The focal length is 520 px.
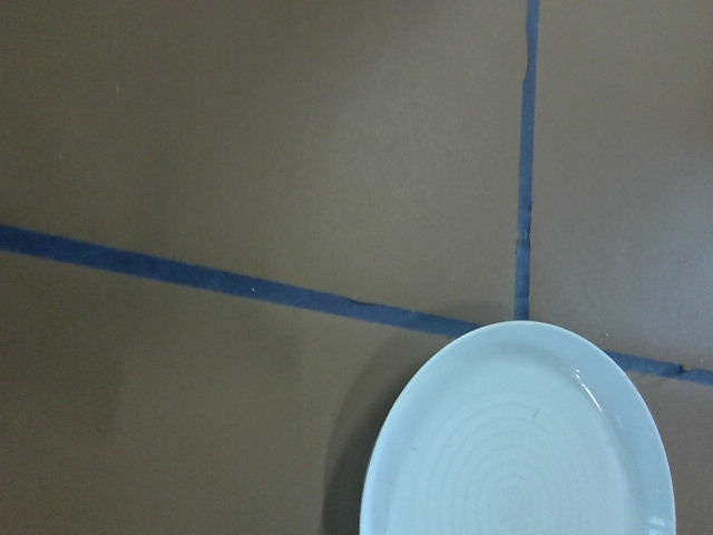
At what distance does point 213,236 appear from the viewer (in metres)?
0.235

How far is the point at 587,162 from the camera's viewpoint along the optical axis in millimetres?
331

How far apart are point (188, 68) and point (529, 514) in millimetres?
279

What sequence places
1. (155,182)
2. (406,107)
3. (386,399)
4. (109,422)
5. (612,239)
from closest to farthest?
(109,422)
(155,182)
(386,399)
(406,107)
(612,239)

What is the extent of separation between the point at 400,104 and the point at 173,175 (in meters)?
0.129

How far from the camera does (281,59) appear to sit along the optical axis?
0.264 meters

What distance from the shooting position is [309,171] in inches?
10.18

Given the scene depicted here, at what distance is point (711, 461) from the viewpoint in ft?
1.062

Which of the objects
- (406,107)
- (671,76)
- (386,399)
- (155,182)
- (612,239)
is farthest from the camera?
(671,76)

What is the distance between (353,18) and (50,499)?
0.268 m

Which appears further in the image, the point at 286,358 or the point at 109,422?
the point at 286,358

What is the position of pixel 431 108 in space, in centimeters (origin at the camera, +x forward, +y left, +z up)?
(29.4, -4.2, 9.2)

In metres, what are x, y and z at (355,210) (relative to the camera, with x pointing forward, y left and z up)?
(0.264, 0.001, 0.031)

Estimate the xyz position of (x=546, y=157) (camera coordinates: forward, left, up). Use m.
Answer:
(0.319, -0.117, 0.070)

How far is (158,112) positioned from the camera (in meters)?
0.236

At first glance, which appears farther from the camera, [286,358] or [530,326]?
[530,326]

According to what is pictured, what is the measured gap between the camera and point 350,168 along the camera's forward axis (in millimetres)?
267

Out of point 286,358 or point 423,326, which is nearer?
point 286,358

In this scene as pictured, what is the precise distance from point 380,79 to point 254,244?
0.389 ft

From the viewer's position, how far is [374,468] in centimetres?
22.4

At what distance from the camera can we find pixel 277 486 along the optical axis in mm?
225

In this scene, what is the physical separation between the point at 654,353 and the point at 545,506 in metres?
0.124

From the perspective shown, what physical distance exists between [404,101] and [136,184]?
0.148 metres
